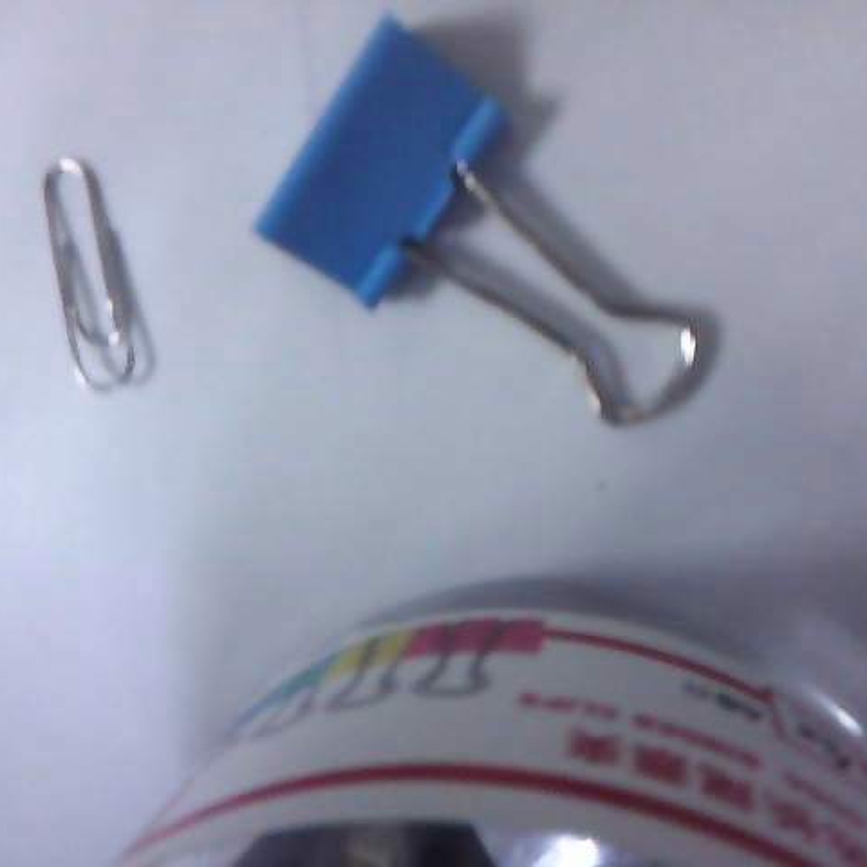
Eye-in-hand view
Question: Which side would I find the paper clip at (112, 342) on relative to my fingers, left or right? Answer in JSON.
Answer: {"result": "left"}

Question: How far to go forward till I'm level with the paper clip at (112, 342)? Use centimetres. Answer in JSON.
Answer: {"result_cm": 3.1}

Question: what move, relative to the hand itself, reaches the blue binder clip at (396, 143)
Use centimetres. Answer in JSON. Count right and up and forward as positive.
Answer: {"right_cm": 0.1, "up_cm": 6.3, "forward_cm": 2.6}

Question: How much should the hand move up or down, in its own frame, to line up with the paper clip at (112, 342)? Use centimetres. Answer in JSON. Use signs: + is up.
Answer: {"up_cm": 3.7}

